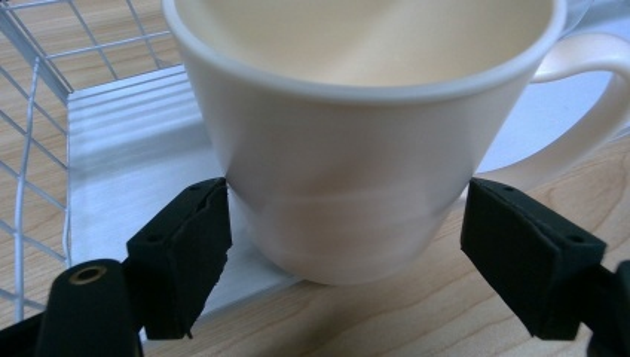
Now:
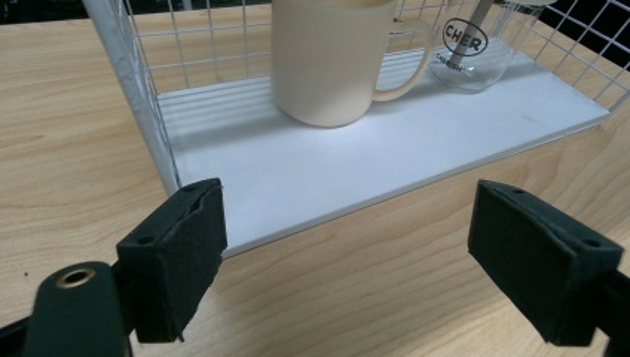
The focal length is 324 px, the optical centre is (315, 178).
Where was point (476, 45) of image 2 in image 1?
out of view
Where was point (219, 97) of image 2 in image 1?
[153, 91]
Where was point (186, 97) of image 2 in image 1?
[108, 94]
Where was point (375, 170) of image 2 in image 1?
hidden
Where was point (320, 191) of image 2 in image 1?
hidden
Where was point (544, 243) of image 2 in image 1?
on the gripper
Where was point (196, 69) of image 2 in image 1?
[140, 52]
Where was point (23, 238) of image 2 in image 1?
out of view
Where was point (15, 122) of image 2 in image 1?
out of view
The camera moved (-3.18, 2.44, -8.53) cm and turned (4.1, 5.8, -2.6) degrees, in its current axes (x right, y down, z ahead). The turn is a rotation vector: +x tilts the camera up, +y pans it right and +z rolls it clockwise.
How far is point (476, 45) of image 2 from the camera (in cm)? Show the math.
Same point in image 1: out of view, so can't triangulate
Estimated depth ≈ 26.6 cm
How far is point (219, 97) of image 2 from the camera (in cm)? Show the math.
Same point in image 1: (153, 91)
Lens distortion: small
Without the rotation = (153, 91) rotated by (-4.1, -5.8, 2.6) degrees = (117, 103)
Shift in x = 117 − 219 = -102 px
Pixels from centre = 117 − 315 = -198 px
Depth = (focal length × move right − pixels from centre × move ahead) ÷ shift = (324 × (-3.18) − (-198) × (-8.53)) ÷ (-102) = (-1030.32 − 1688.94) ÷ (-102) = -2719.26 ÷ (-102) = 26.7 cm
